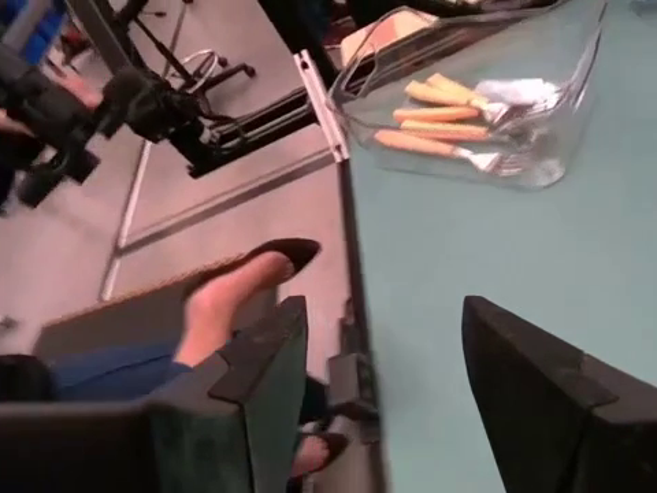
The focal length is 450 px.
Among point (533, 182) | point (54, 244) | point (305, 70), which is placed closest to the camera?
point (533, 182)

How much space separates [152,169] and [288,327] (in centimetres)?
304.0

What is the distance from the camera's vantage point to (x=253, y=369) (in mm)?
70

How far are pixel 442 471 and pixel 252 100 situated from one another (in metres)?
2.535

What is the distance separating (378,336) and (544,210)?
0.651 feet

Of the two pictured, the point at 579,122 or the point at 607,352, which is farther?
the point at 579,122

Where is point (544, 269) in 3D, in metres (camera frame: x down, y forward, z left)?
(0.020, 0.387, -0.190)

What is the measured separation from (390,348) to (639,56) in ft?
1.308

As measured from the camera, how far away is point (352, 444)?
38.9cm

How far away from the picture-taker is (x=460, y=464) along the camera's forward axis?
341mm

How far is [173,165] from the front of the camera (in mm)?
2765

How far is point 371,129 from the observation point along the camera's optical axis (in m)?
0.594

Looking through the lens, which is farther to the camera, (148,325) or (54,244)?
(54,244)

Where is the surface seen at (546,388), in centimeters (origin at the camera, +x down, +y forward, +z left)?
(2.2, 6.7, -3.3)

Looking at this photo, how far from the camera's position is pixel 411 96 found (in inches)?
23.18

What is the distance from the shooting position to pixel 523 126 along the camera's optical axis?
18.51 inches

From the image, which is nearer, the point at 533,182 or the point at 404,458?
the point at 404,458

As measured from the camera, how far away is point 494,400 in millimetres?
86

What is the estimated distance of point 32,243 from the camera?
3.118 metres

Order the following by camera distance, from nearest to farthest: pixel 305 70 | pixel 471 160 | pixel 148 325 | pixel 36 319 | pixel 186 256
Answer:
1. pixel 471 160
2. pixel 305 70
3. pixel 148 325
4. pixel 186 256
5. pixel 36 319

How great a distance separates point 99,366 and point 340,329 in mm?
413

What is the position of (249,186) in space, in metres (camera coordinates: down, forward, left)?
(-0.296, 2.226, 0.388)

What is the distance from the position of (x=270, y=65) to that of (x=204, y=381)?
114.86 inches
